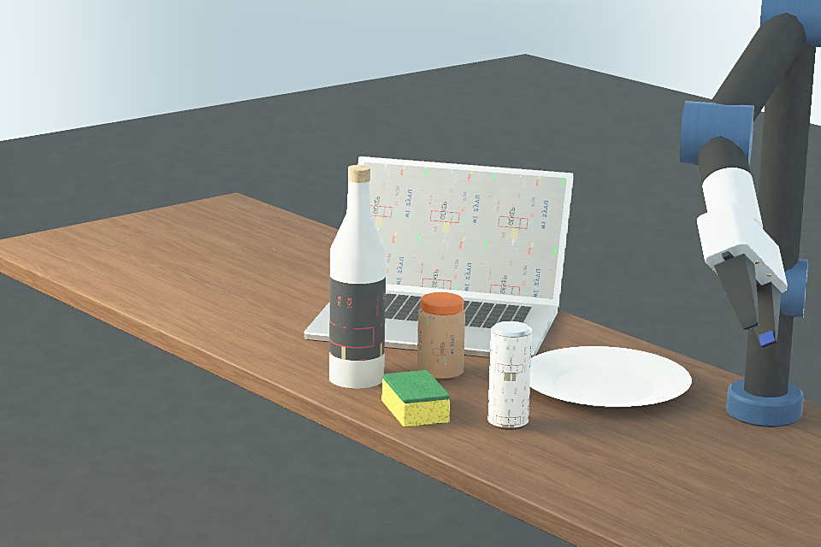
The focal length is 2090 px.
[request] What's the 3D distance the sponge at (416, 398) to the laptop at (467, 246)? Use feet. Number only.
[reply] 1.8
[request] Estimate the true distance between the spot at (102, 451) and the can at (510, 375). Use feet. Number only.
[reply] 7.8
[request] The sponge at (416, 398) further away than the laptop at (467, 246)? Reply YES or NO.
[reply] NO
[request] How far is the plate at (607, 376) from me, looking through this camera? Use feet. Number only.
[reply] 9.5
